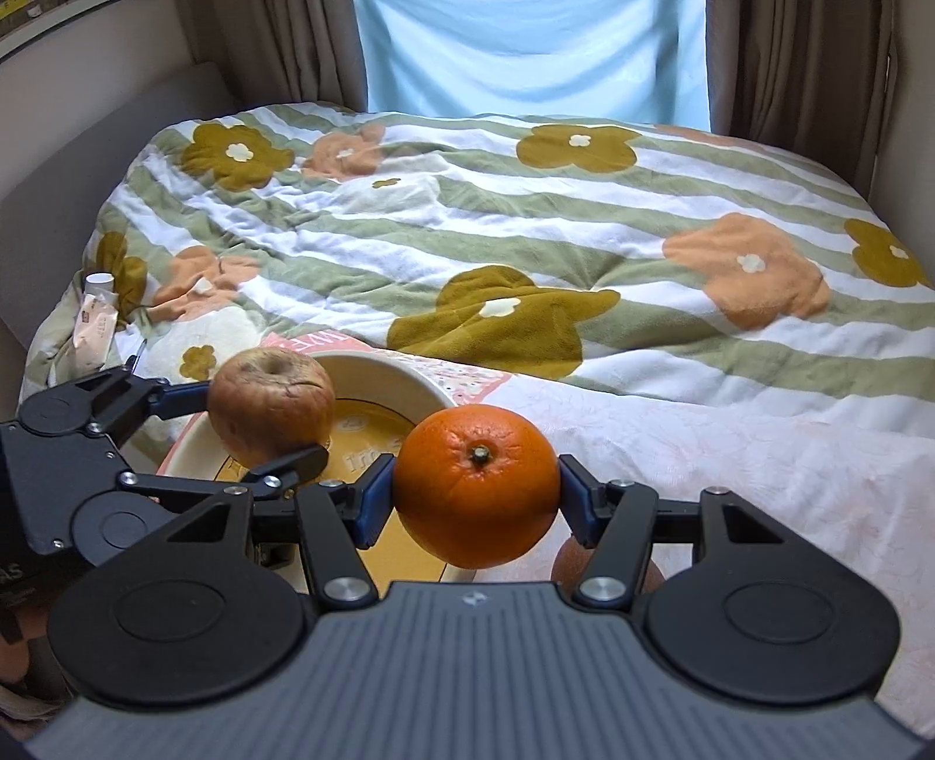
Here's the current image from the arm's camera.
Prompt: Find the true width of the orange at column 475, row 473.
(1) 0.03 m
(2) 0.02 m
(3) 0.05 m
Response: 3

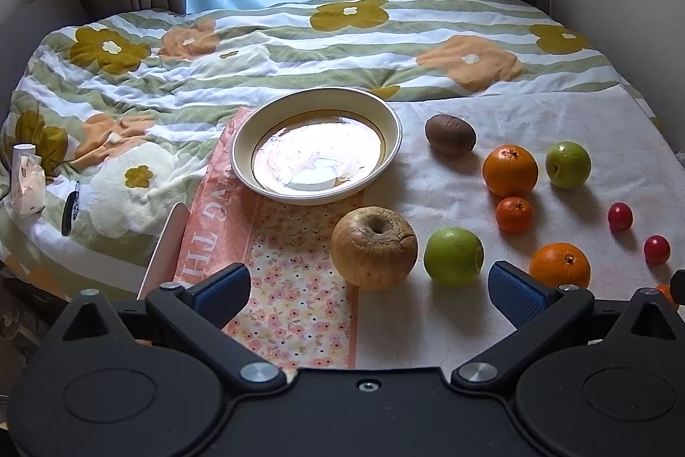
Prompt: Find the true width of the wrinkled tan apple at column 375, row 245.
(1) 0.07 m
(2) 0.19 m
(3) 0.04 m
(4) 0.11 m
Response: 1

